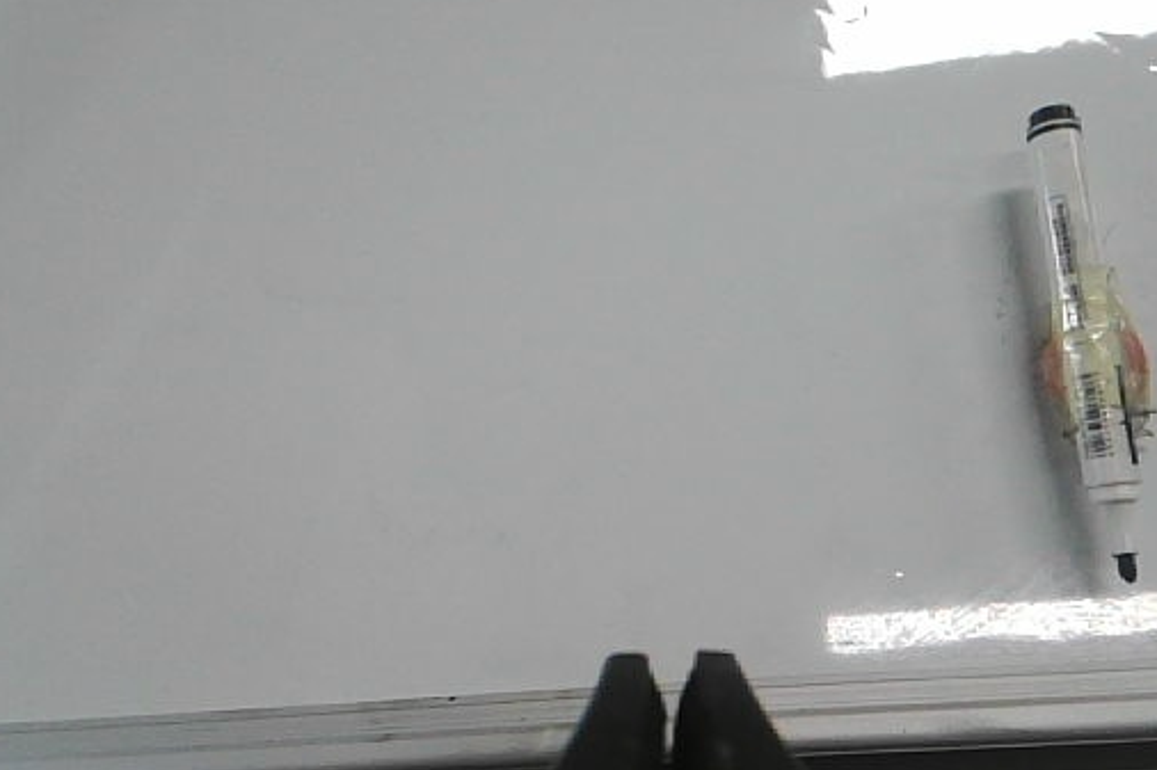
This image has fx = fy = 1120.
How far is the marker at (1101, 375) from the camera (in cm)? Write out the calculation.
Actual size ≈ 13.5 cm
Endpoints: (1069, 105), (1126, 582)
Apparent size = √((1126 - 1069)² + (582 - 105)²) = 480 px
Distance from the camera = focal length · actual size / apparent size = 1120 · 13.5 / 480 = 31.5 cm
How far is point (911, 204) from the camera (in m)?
0.356
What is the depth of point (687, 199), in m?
0.364
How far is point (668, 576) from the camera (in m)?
0.328
